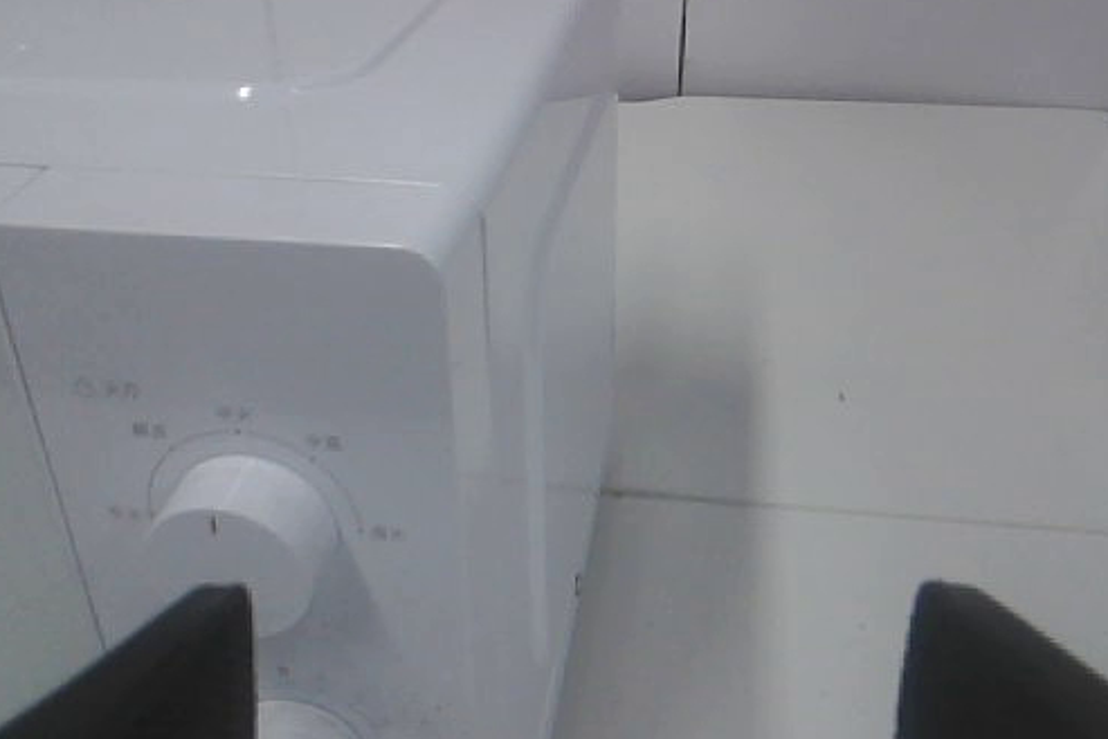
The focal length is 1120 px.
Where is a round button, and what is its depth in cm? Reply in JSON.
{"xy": [239, 522], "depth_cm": 23.0}
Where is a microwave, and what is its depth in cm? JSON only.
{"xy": [239, 212], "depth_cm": 22.5}
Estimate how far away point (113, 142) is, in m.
0.256
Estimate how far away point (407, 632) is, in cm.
26.3
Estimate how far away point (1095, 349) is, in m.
0.665
